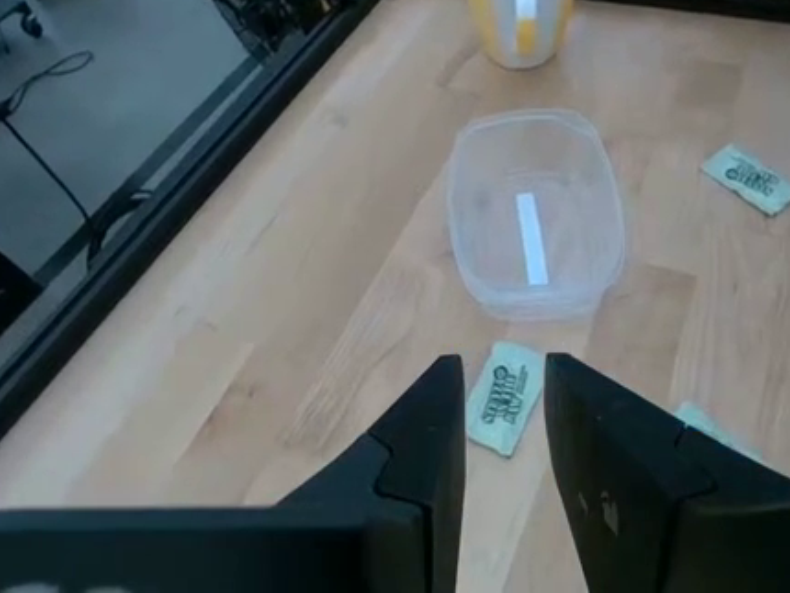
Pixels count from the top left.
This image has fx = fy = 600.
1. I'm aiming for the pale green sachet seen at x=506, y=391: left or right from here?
right
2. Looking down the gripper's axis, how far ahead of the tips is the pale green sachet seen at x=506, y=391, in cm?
18.5 cm
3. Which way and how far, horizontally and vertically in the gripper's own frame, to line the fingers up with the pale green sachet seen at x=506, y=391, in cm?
2.3 cm right and 11.9 cm down
